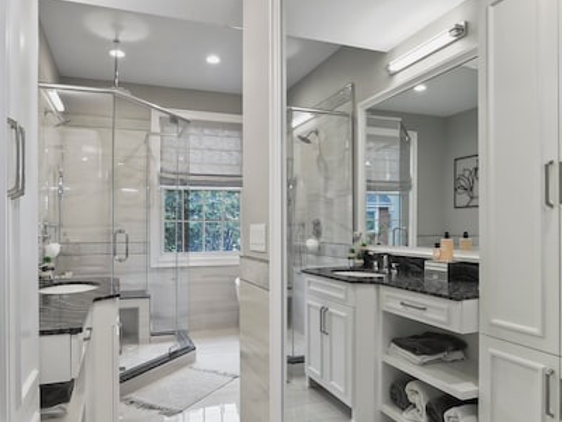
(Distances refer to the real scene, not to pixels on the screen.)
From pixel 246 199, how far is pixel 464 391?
54.9 inches

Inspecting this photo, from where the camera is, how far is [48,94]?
3.51 m

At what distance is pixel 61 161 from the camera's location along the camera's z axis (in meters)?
3.79

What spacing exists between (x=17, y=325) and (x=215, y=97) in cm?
440

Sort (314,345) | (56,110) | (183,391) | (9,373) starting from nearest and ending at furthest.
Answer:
(9,373) → (314,345) → (183,391) → (56,110)

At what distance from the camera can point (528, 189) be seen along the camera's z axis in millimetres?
1162

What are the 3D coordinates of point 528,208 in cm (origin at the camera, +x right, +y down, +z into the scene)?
(68, 0, 116)

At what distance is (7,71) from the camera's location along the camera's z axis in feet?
2.53

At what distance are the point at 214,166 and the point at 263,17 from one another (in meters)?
2.90

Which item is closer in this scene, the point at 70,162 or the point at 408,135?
the point at 408,135

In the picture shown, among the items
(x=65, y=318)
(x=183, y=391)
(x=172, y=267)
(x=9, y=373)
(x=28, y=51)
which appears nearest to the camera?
(x=9, y=373)

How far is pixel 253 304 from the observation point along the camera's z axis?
215 cm

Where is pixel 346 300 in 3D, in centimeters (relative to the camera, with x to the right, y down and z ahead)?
(30, 41, 188)

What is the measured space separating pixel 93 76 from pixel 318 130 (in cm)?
333

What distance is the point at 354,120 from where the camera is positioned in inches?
77.8

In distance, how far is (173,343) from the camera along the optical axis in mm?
3990

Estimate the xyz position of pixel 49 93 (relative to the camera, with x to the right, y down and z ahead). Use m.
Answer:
(-2.02, -1.02, 3.52)

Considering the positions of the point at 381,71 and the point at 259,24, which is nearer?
the point at 381,71

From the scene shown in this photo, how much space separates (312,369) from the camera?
1929 millimetres

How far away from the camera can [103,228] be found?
397 cm

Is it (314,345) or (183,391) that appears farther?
(183,391)

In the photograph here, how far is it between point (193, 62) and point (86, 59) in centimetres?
102

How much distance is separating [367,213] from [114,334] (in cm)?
140
